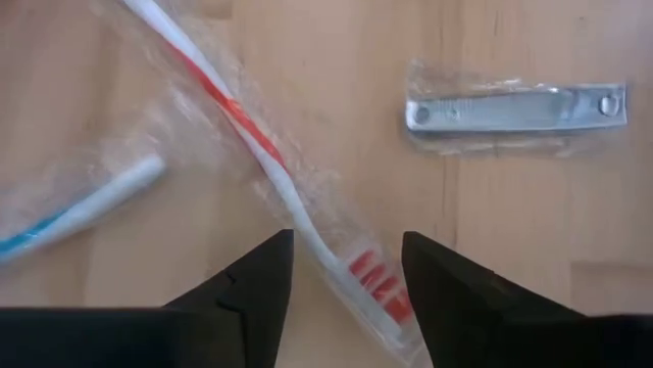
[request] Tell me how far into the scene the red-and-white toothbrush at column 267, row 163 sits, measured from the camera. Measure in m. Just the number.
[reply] 0.121
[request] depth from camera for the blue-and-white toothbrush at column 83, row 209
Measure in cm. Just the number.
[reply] 11.3
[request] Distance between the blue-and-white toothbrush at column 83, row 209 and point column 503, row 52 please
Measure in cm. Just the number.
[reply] 17.0
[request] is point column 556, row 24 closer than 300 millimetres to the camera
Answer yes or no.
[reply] Yes.
